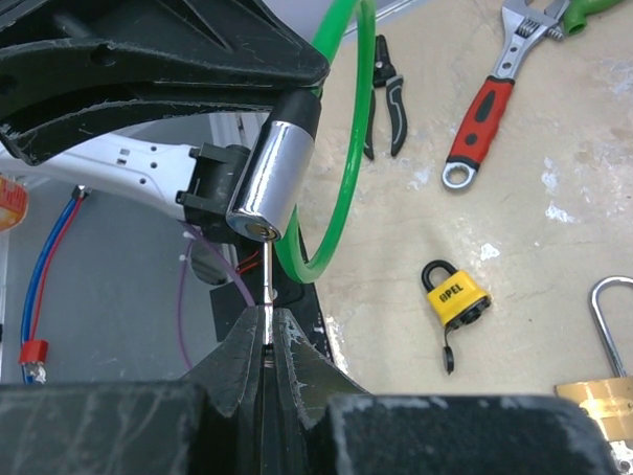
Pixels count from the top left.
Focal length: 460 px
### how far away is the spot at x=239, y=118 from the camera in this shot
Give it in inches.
25.0 inches

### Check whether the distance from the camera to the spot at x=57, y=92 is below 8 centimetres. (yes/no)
No

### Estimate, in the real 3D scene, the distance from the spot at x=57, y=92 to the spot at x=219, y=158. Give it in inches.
10.9 inches

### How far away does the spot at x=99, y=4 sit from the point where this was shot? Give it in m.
0.152 metres

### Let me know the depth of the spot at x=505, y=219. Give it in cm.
46.1 centimetres

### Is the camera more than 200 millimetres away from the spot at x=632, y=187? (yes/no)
Yes

